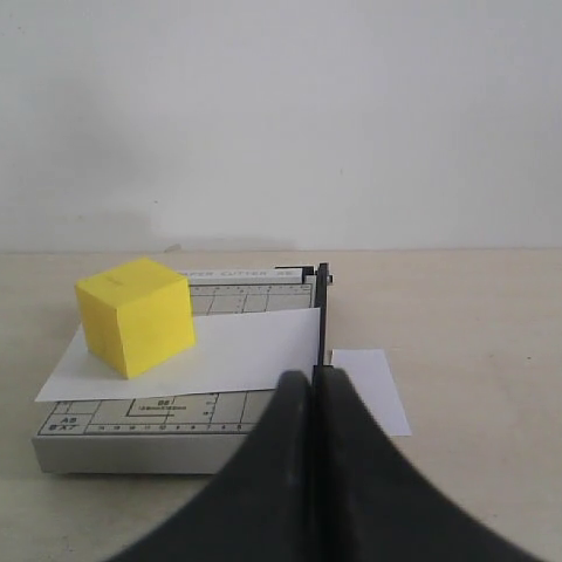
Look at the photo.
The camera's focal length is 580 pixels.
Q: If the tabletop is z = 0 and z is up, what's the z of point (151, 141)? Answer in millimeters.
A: 137 mm
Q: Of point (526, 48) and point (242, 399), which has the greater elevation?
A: Point (526, 48)
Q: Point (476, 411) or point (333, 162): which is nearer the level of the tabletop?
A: Point (476, 411)
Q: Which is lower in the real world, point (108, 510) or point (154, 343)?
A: Point (108, 510)
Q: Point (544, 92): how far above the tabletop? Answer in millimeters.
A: 182 mm
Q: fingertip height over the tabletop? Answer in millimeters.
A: 213 mm
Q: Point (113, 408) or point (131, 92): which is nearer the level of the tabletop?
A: Point (113, 408)
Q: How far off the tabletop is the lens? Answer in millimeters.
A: 294 mm
